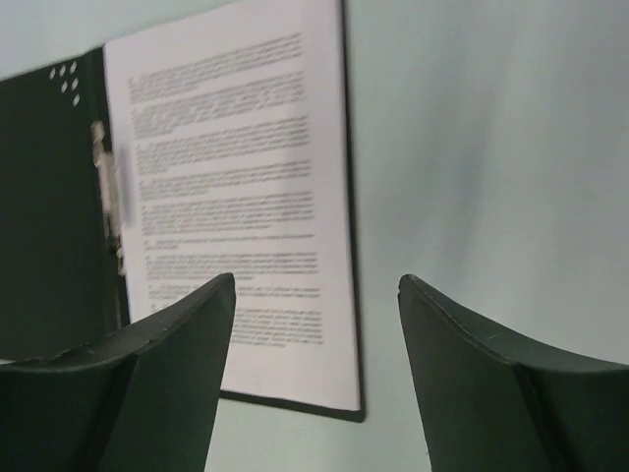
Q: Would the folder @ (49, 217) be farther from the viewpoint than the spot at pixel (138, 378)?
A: Yes
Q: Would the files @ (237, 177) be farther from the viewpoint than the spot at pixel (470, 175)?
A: Yes
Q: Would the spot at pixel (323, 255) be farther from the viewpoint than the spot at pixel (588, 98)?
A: Yes
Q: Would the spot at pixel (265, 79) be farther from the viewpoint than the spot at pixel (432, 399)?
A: Yes
